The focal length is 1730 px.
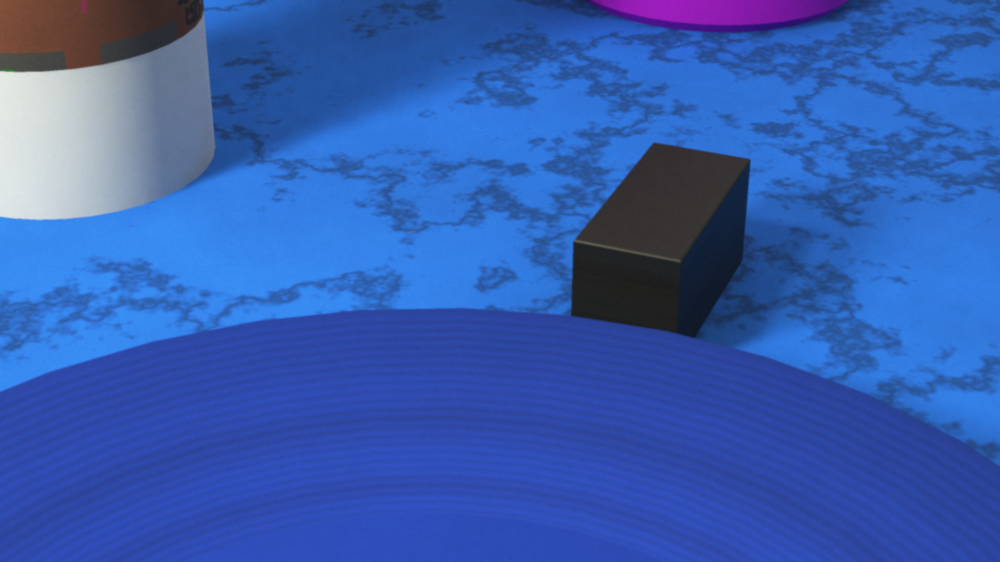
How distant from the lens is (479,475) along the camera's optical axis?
330mm

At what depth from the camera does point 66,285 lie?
1.338ft

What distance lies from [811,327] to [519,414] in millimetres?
86

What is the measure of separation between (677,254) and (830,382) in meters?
0.045

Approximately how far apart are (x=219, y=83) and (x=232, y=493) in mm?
217

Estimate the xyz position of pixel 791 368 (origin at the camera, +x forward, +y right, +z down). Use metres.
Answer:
(0.343, 0.058, 0.017)

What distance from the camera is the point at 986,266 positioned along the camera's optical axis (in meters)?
0.418

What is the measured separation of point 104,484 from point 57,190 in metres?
0.134

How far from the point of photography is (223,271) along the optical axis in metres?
0.414

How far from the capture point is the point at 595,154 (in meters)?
0.472

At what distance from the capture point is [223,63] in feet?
1.734

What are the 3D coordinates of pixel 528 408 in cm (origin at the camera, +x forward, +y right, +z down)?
(34.1, 0.6, 2.5)

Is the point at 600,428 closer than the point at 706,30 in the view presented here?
Yes

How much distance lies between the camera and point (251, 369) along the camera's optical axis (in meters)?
0.347

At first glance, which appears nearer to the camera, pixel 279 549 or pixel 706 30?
pixel 279 549

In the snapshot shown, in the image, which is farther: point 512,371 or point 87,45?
point 87,45

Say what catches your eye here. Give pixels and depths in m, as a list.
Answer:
- block (663, 241): 0.369 m

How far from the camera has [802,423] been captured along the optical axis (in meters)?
0.331
